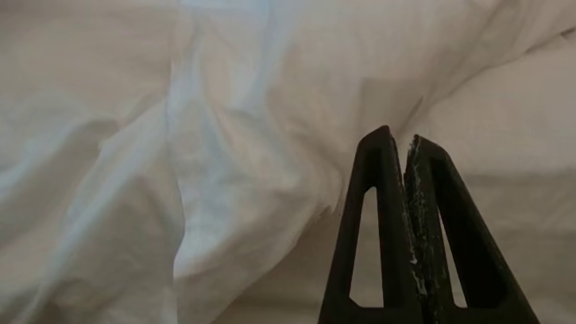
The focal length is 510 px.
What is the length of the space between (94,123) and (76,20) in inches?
4.96

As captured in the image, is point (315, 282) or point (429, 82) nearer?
point (429, 82)

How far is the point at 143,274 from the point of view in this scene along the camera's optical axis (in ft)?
1.267

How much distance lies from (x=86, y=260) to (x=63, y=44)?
0.179 m

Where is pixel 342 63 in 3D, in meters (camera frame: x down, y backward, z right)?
(-0.069, -0.366, 0.039)

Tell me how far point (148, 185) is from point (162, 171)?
0.014 metres

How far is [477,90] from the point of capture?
0.430 m

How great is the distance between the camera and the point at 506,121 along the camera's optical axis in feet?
1.357

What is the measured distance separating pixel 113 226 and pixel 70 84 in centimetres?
11.9

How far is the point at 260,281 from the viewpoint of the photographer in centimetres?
44.3

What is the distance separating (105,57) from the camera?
1.435ft

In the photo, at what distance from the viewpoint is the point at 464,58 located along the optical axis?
0.408 meters

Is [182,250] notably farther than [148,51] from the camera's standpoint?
No

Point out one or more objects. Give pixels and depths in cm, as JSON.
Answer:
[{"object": "hanging duvet", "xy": [239, 125], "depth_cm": 35.0}]

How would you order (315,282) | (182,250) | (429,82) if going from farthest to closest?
(315,282), (429,82), (182,250)

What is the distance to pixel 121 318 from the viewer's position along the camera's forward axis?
40.1cm

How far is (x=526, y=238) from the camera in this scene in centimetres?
41.8

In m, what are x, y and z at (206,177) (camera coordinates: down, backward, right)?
(0.011, -0.348, -0.052)
